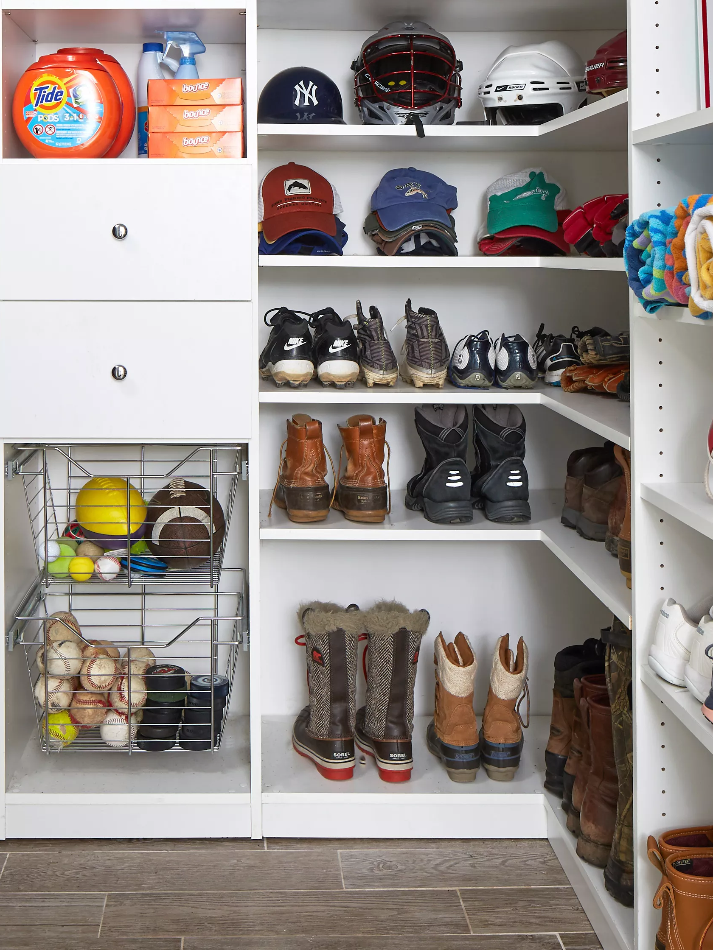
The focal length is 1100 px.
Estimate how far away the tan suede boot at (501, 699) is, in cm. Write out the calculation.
Edges: (523, 638), (500, 781)
Real size: about 31.2 cm
Size in pixels = sqrt((523 - 500)^2 + (781 - 638)^2) = 145 px
Distance from the camera = focal length * real size / size in pixels = 1100 * 31.2 / 145 = 236.7 cm
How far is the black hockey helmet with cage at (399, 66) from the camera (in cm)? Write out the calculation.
Edges: (350, 66), (462, 66)
Real size: about 24.6 cm
Size in pixels = 462 - 350 = 112 px
Distance from the camera = focal length * real size / size in pixels = 1100 * 24.6 / 112 = 241.6 cm
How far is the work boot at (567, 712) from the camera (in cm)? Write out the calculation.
Edges: (576, 644), (561, 797)
Real size: about 31.9 cm
Size in pixels = sqrt((576 - 561)^2 + (797 - 644)^2) = 154 px
Distance from the camera = focal length * real size / size in pixels = 1100 * 31.9 / 154 = 227.9 cm
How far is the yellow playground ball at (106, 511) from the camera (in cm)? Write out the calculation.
Edges: (75, 506), (146, 506)
Real size: about 16.4 cm
Size in pixels = 146 - 75 = 71 px
Distance from the camera = focal length * real size / size in pixels = 1100 * 16.4 / 71 = 254.1 cm
